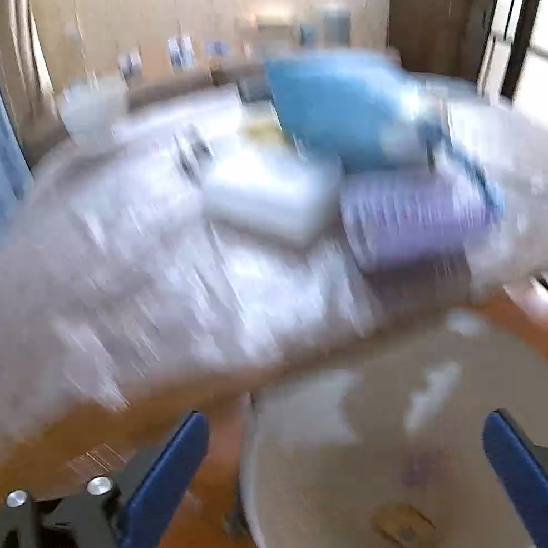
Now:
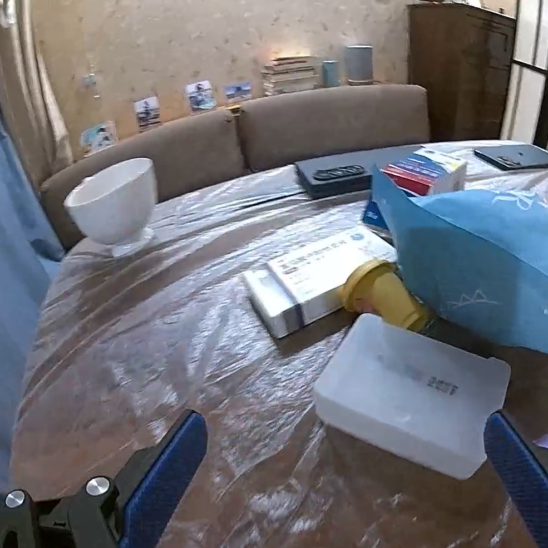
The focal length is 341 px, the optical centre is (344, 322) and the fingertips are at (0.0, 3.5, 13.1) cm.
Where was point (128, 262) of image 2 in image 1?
[99, 156]
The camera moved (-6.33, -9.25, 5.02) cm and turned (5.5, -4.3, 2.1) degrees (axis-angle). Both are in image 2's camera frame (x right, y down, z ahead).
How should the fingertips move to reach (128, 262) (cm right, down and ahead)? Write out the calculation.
Same point in image 1: (99, 156)
Lens distortion: too large to triangulate
Estimated depth ≈ 25.0 cm
Right of the camera ≈ -18.7 cm
Down from the camera ≈ -5.2 cm
From the fingertips = (right, down, depth) − fingertips = (-18.7, -5.2, 25.0) − (0.0, 3.5, 13.1) = (-18.7, -8.7, 11.9) cm
Between the fingers? no
